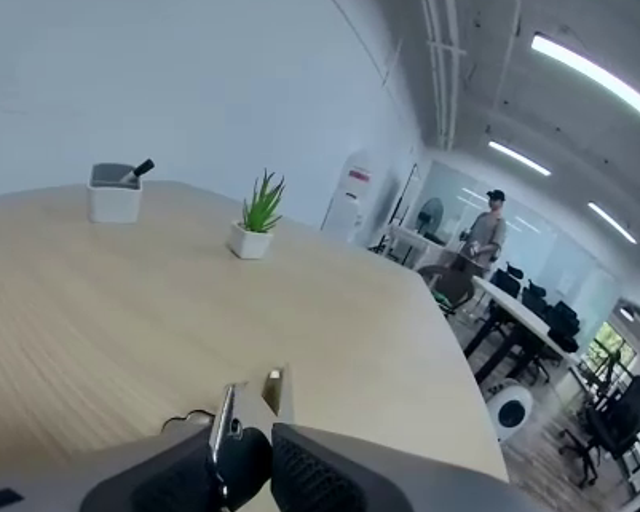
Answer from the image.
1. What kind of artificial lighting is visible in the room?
Long, bright white strip lights hang from the ceiling.
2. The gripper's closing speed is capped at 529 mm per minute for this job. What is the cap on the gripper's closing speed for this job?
The closing speed is capped at 529 mm per minute.
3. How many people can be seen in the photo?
One person
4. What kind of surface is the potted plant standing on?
It is standing on a light wood-toned tabletop.
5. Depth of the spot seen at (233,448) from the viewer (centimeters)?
7 cm
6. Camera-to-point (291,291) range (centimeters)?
33 cm
